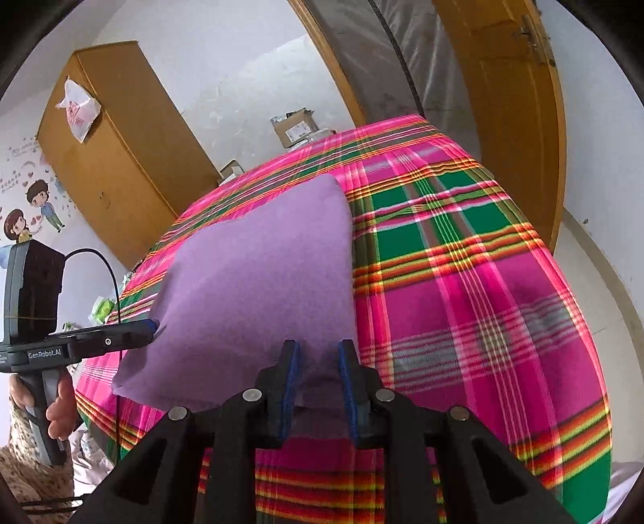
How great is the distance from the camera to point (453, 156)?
0.251 meters

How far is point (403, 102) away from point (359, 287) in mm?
1677

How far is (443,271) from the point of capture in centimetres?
15.3

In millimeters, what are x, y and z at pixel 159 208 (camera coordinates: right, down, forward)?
(-831, -386, 1057)

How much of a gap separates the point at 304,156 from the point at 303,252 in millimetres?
445

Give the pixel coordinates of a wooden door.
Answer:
[508,121]

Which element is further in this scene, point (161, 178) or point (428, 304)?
point (161, 178)

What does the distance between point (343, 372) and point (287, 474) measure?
0.234ft

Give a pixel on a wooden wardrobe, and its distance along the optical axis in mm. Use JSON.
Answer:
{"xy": [120, 168], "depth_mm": 864}

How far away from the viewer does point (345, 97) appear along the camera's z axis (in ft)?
3.526

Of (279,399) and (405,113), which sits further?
(405,113)

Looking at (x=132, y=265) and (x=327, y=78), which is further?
(x=132, y=265)

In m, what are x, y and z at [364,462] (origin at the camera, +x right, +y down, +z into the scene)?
(0.021, 0.086, 0.094)

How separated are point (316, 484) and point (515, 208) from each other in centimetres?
24.5

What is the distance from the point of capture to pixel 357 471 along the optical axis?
0.302 ft

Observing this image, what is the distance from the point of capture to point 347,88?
40.56 inches

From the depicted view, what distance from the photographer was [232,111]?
45.99 inches

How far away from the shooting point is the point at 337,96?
3.546ft

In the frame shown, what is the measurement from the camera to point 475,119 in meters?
1.171
